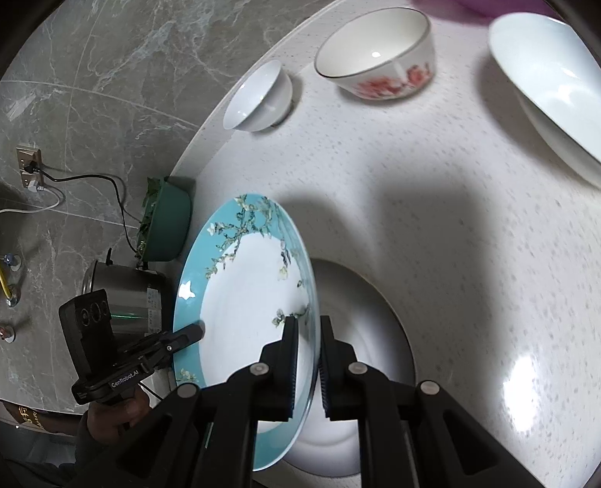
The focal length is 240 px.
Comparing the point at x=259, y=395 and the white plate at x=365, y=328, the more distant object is the white plate at x=365, y=328.
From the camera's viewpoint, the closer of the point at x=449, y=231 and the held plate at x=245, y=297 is the point at x=449, y=231.
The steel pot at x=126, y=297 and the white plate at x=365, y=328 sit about 422 mm from each other.
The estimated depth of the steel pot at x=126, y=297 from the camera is 345 mm.
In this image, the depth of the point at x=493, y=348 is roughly 91 mm.
